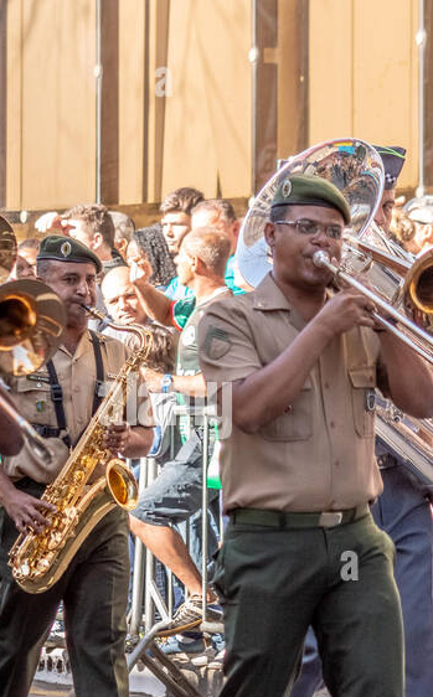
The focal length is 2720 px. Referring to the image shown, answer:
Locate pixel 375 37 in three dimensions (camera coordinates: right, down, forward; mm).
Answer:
(1088, -2129, 18787)

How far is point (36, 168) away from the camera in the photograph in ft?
70.7

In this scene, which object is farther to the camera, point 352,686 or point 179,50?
point 179,50

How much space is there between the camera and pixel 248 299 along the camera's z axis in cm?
768

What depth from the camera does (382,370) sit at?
776 cm

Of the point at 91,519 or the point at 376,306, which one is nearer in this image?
the point at 376,306

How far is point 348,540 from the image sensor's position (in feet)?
25.0

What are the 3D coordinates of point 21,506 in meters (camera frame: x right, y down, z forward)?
(-0.70, 0.57, 9.70)

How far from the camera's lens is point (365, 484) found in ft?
25.2

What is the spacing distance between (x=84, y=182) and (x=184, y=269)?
23.9 feet

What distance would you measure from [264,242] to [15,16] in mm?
13639

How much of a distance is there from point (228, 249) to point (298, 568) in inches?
248

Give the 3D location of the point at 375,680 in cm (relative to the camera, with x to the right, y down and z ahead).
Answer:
(44, 92, 751)

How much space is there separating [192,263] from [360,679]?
645 centimetres

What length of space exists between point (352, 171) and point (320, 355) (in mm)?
1825

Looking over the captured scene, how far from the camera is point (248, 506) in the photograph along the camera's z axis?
7643 mm

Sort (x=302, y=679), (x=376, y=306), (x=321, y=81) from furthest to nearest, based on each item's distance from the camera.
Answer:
(x=321, y=81) → (x=302, y=679) → (x=376, y=306)

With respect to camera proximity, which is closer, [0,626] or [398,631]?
[398,631]

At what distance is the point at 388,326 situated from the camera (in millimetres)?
7488

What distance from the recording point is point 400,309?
7.87 m

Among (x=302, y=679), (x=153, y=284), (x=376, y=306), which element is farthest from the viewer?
(x=153, y=284)

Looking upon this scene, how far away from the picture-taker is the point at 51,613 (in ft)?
33.0

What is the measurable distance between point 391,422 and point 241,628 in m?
1.63
